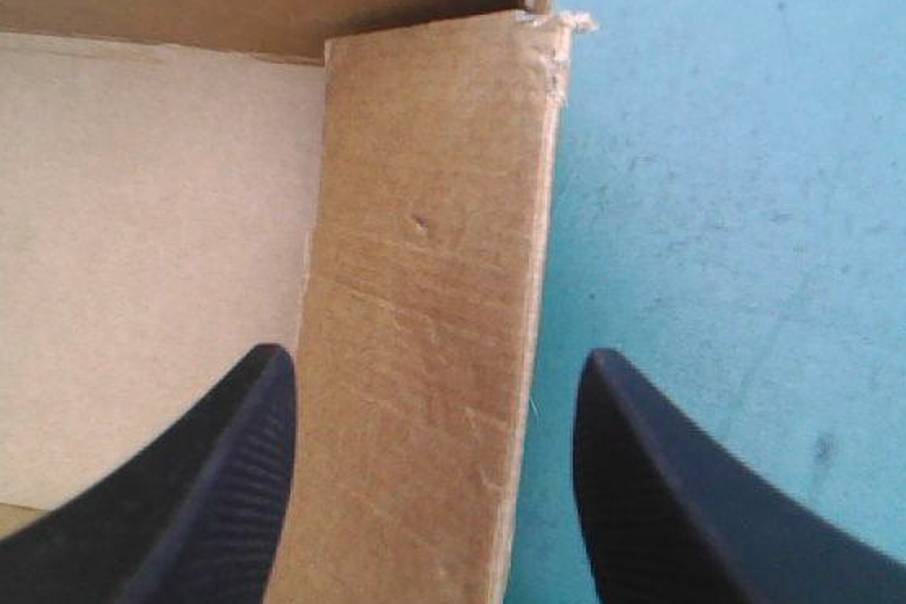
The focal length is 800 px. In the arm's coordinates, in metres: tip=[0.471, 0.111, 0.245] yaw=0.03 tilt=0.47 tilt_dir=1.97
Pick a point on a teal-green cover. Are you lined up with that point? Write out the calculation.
Teal-green cover: at (755, 133)
Going straight down, the gripper lands at: (510, 319)
Offset right in the picture: about 0.082 m
Offset up in the picture: about 0.066 m
Picture right, in the arm's axes = (cos(yaw), sin(yaw)) = (cos(0.03), sin(0.03)) = (1.000, 0.030)
Picture up, in the arm's axes = (-sin(yaw), cos(yaw)) = (-0.030, 1.000)
Move = offset right * picture right + offset up * picture up = 0.082 * (1.000, 0.030) + 0.066 * (-0.030, 1.000) = (0.080, 0.068) m
Goal = tip + move = (0.471, 0.111) + (0.080, 0.068) = (0.551, 0.179) m
Length of the move = sqrt(0.080^2 + 0.068^2) = 0.105 m
Lined up (within 0.02 m)? 0.105 >= 0.02, so no
